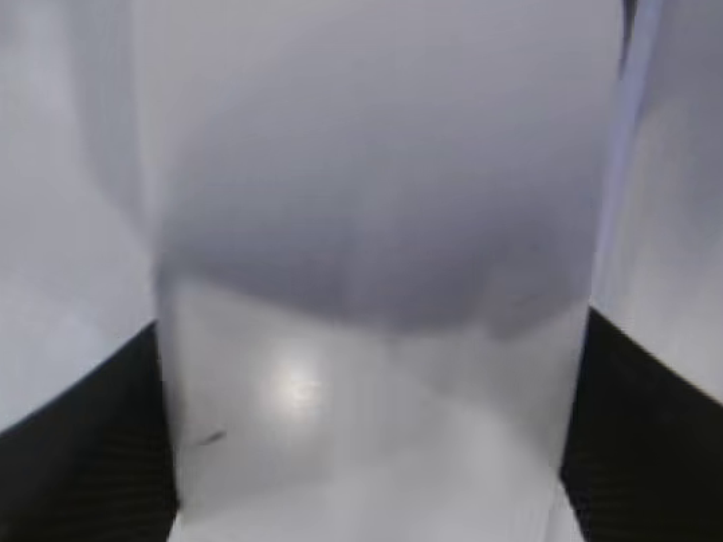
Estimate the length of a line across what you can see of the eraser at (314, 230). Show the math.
Physical span ≈ 6.1 cm
Edge pixels: (153, 230), (596, 230)
Apparent span = 596 - 153 = 443 px
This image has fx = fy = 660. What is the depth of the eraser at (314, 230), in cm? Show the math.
Distance from the camera = focal length · physical span / apparent span = 660 · 6.1 / 443 = 9.1 cm
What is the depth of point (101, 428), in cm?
7.8
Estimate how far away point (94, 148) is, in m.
0.109
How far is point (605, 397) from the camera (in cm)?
9.3
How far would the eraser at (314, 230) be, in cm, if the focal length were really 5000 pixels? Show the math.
Distance from the camera = focal length · physical span / apparent span = 5000 · 6.1 / 443 = 68.8 cm
